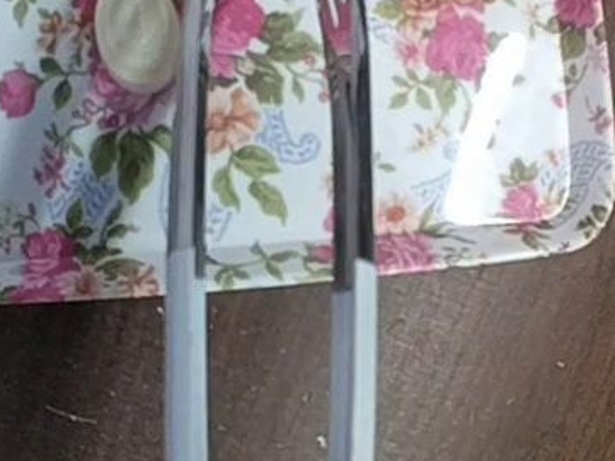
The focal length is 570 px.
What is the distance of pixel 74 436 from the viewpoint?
0.590 ft

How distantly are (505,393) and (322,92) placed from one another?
13.0cm

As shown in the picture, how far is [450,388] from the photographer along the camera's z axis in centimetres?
20.1

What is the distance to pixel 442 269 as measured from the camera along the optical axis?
0.195 m

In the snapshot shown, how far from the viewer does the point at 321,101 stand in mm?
179

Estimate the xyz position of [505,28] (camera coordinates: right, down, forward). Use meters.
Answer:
(0.071, -0.071, 0.188)

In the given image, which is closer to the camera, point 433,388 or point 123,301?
point 123,301

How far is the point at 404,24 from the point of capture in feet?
0.595

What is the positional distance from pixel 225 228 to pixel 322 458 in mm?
90

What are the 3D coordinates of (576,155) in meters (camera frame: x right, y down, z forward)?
(0.099, -0.027, 0.195)

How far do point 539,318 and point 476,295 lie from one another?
1.19 inches

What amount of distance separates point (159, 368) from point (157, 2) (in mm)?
117

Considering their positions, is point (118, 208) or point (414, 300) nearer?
point (118, 208)

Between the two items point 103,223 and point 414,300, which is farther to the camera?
point 414,300

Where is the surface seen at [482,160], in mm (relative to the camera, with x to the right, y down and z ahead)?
(61, -24, 191)

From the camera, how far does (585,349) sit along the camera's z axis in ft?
0.689

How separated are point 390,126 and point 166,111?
72 mm

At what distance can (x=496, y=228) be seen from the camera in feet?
0.630

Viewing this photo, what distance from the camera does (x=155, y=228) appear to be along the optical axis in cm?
17.5

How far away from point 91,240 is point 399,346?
0.359 feet

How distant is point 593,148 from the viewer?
0.189m
